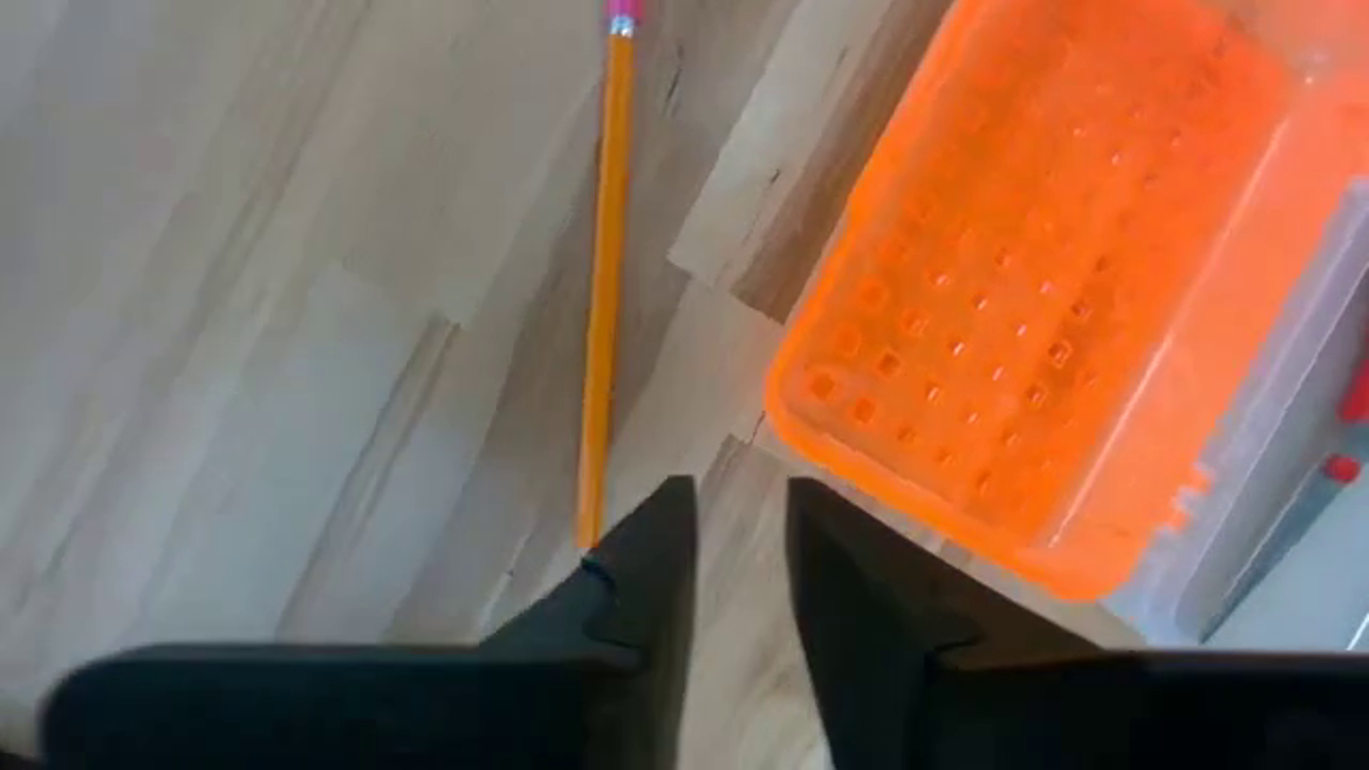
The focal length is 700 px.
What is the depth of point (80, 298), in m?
0.194
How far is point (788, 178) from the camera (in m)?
0.221
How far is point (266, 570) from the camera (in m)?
0.208
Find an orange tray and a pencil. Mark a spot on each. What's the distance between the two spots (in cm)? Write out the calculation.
Orange tray: pixel (1100, 189), depth ≈ 23.6 cm
Pencil: pixel (610, 225), depth ≈ 21.4 cm
Gap across the image ≈ 16.6 cm
Depth gap = 23.6 - 21.4 = 2.2 cm
Straight-line distance = sqrt(gap across the image^2 + depth gap^2) = sqrt(16.6^2 + 2.2^2) = 16.7 cm
